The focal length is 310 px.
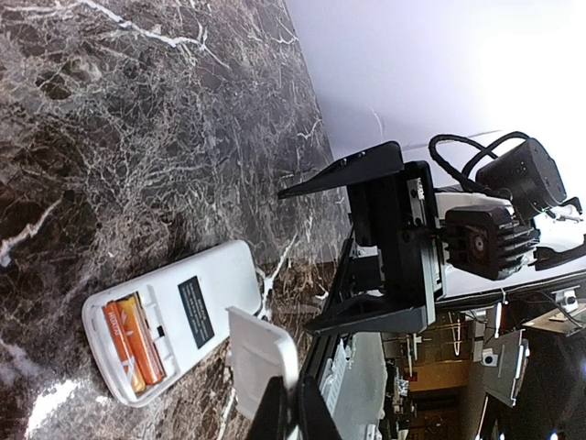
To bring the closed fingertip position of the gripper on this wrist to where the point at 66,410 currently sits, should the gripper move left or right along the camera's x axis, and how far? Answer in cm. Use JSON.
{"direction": "left", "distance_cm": 9.2}

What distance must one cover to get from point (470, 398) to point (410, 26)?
16.339 feet

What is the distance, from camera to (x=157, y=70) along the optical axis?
7.13 inches

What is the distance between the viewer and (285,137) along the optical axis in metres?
0.387

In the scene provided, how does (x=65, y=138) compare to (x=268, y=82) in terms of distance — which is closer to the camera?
(x=65, y=138)

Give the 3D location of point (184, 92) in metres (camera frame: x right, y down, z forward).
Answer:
(-0.073, -0.093, 0.206)

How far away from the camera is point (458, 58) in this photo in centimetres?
54.3

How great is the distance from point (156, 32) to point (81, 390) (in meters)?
0.220

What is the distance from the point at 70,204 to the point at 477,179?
0.276 m

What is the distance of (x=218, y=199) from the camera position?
0.229 metres

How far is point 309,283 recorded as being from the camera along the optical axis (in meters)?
0.377

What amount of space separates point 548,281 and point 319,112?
0.724 m

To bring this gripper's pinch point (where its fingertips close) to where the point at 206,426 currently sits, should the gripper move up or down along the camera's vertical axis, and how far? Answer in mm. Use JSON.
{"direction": "down", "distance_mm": 75}

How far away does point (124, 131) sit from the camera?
0.151 m

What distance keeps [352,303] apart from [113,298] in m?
0.164

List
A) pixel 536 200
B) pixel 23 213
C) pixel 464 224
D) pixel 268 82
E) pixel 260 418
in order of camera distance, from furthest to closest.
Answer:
pixel 268 82, pixel 536 200, pixel 464 224, pixel 23 213, pixel 260 418

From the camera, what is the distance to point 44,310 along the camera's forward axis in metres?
0.096

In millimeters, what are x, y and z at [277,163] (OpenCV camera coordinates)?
(-8, -64, 348)

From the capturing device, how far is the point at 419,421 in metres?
3.759

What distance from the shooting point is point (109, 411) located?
11.0cm

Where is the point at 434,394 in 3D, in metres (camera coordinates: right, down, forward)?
(2.189, 2.539, 3.771)

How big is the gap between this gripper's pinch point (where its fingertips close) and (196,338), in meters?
0.079

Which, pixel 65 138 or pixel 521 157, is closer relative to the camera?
pixel 65 138

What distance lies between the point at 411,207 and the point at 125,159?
0.186m

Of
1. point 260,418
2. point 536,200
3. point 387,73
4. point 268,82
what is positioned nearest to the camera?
point 260,418

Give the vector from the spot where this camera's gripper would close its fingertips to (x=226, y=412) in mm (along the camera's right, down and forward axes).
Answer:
(-43, 78, 94)

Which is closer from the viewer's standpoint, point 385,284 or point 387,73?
point 385,284
